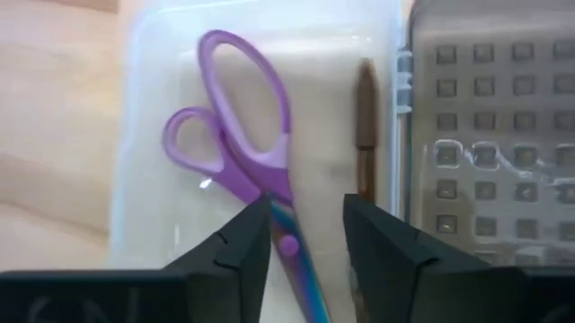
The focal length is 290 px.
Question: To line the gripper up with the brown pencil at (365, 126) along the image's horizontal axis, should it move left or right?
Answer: Right

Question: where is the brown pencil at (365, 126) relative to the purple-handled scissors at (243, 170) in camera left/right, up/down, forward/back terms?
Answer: Right: 6.8 cm; up: 2.5 cm; back: 0.8 cm

